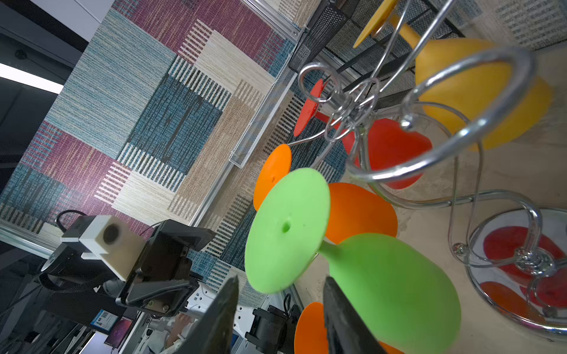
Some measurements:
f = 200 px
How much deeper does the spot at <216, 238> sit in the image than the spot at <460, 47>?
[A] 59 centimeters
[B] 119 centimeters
A
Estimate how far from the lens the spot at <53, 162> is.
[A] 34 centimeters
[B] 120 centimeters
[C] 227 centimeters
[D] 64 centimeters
D
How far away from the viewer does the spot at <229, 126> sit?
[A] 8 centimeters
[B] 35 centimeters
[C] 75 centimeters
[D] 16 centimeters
C
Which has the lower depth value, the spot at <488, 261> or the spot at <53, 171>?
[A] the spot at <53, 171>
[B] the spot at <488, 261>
B
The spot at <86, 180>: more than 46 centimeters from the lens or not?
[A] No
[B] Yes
B
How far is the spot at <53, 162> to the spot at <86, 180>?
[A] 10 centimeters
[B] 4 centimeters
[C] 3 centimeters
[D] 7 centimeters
A
